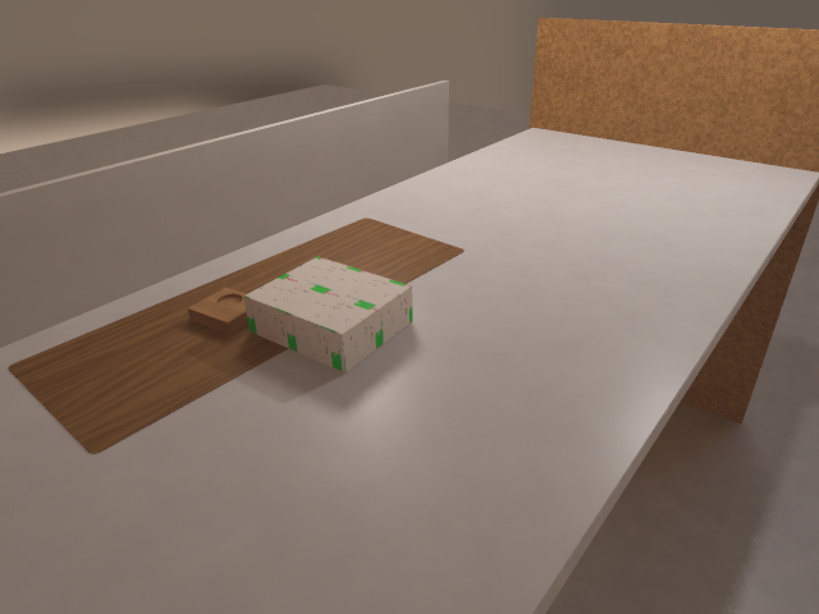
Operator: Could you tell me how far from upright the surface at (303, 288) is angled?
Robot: Roughly 90°
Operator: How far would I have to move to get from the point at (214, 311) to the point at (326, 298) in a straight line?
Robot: Roughly 18 cm
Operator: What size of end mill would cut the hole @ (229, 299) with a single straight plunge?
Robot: Roughly 4 cm
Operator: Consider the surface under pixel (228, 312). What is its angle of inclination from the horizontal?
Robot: Roughly 3°
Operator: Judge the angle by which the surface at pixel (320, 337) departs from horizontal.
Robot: Roughly 90°
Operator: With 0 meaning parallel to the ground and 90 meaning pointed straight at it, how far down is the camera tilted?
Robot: Roughly 30°
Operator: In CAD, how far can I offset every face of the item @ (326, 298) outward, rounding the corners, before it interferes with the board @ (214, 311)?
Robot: Roughly 2 cm
